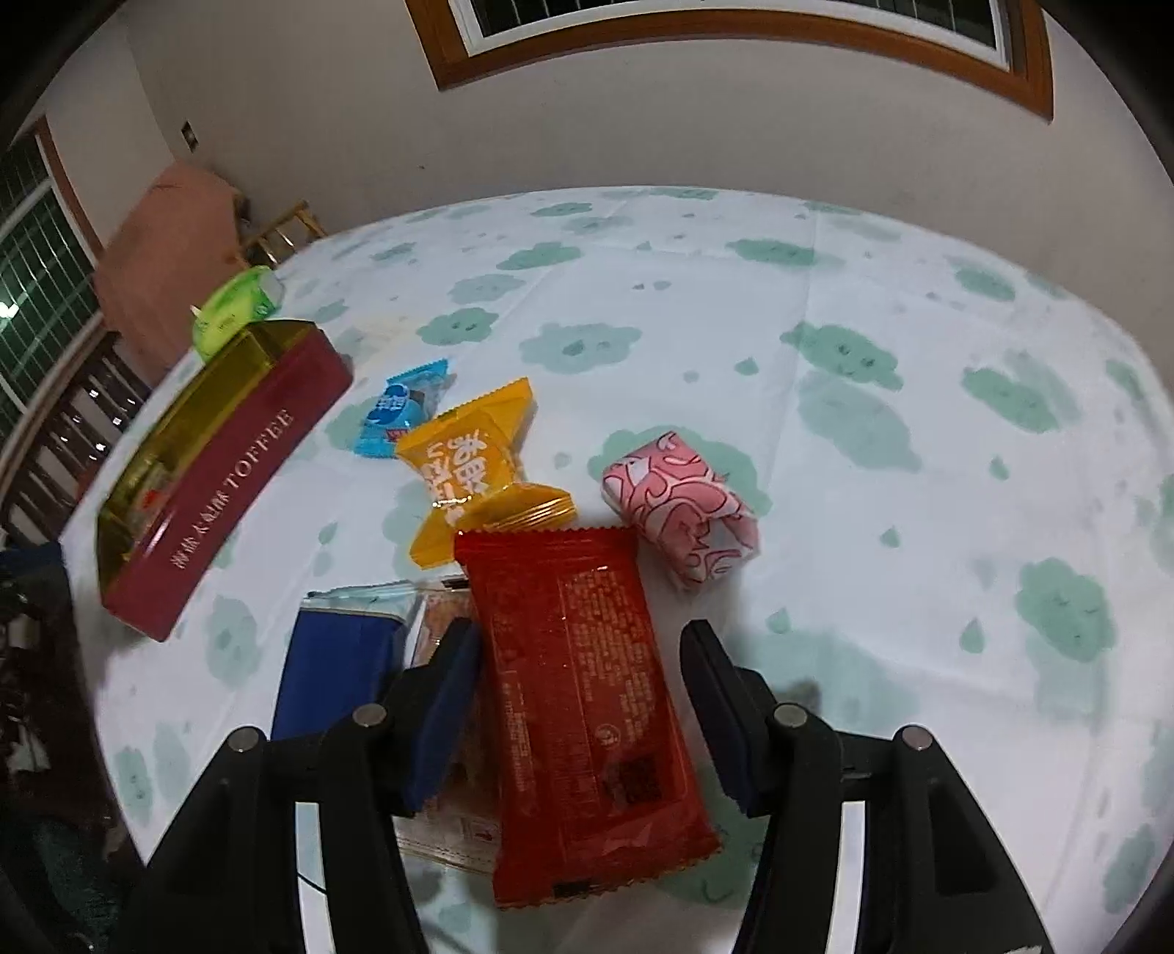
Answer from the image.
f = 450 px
Query: Please estimate how far the red packet at pixel [601, 803] lies from the pink sweet at pixel [662, 488]. Measure in inches.
Result: 3.7 inches
Query: How long is the pink sweet in inches?
Result: 2.0 inches
Query: Is it the pink sweet or the red packet at pixel [601, 803] that's closer to the camera?
Result: the red packet
